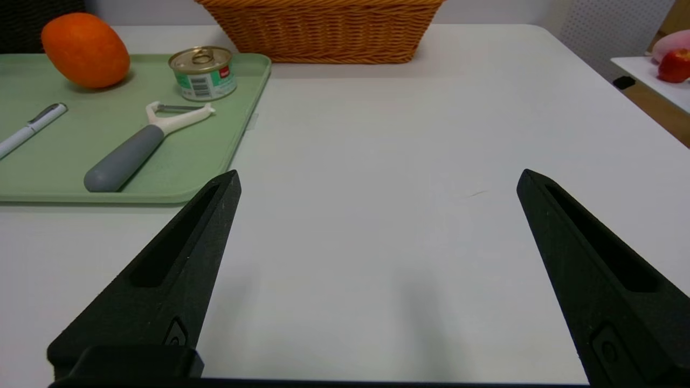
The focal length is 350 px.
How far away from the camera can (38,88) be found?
38.0cm

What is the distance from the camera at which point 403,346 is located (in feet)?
0.574

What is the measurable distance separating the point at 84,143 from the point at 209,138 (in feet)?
0.356

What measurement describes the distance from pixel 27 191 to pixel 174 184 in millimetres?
107

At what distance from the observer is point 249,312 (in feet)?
0.619

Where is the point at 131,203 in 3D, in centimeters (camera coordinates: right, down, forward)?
(-15.7, 0.3, 25.3)

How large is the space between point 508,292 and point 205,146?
261mm

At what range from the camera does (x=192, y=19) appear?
1.916ft

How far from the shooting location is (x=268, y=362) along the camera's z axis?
169 millimetres

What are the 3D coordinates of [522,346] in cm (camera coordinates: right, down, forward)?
(8.7, 7.4, 17.4)

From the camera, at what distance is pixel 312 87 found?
404mm

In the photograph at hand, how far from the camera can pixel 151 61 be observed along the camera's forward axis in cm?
44.4

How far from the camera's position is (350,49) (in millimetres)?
441

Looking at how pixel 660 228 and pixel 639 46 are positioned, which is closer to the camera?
pixel 660 228

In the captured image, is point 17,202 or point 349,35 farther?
point 349,35

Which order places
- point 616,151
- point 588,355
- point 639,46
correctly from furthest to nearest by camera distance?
1. point 639,46
2. point 616,151
3. point 588,355

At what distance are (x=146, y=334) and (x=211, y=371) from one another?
0.389ft

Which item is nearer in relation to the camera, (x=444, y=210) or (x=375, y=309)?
(x=375, y=309)

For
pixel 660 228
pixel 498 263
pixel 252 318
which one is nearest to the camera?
pixel 252 318

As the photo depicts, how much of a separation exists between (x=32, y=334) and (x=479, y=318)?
0.762 ft

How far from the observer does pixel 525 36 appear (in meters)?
0.548

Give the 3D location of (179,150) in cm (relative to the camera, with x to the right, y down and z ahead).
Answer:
(-14.6, -4.2, 30.3)

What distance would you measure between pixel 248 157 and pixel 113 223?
0.358 ft
